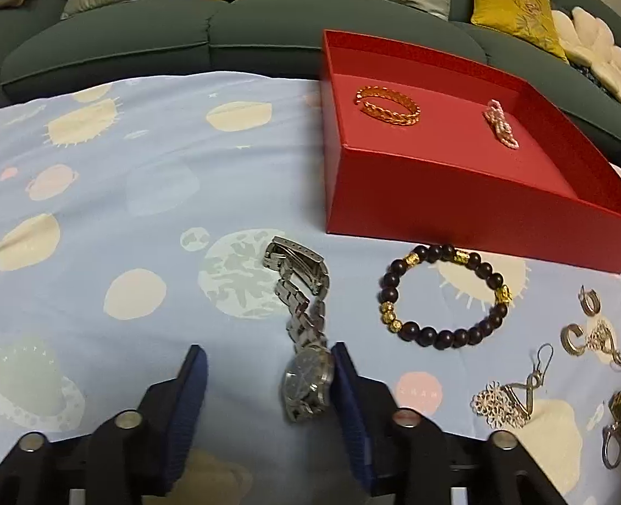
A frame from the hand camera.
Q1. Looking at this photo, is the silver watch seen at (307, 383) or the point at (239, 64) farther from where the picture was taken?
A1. The more distant is the point at (239, 64).

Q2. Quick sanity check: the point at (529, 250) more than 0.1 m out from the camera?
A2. Yes

